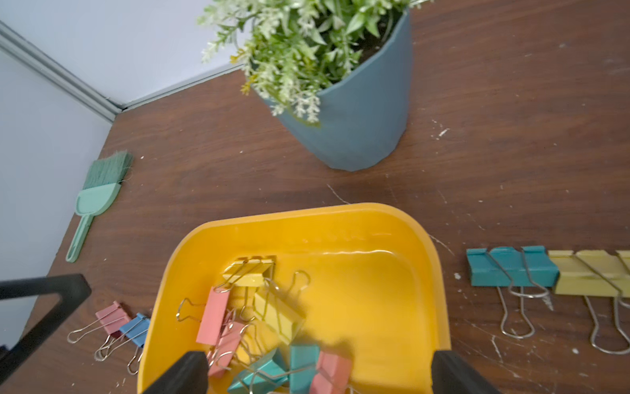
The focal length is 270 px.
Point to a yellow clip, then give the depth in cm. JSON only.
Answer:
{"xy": [612, 274], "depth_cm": 17.2}

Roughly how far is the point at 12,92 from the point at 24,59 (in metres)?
0.062

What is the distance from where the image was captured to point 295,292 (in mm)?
263

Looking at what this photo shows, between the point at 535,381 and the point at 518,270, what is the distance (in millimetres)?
68

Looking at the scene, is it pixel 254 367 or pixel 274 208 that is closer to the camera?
pixel 254 367

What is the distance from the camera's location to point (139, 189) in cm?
46.4

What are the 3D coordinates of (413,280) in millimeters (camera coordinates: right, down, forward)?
(84, 67, 226)

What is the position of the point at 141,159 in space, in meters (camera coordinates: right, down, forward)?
(-0.332, -0.067, 0.507)

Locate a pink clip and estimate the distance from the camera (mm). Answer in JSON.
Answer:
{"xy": [112, 315], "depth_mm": 340}

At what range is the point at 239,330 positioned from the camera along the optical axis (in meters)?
0.259

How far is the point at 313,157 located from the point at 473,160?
0.555 ft

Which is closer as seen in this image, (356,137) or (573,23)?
(356,137)

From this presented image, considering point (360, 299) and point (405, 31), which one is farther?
point (360, 299)

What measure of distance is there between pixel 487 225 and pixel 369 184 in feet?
0.361

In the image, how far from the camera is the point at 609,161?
0.215m

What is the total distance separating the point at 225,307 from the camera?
26.8 cm

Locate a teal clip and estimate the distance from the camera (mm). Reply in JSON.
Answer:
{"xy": [512, 266], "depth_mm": 196}

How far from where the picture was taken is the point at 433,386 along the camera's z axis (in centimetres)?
9.5

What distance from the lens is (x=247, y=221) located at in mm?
241

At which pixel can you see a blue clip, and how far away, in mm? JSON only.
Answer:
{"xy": [137, 327], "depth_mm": 311}

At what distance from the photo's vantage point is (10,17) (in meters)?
0.461
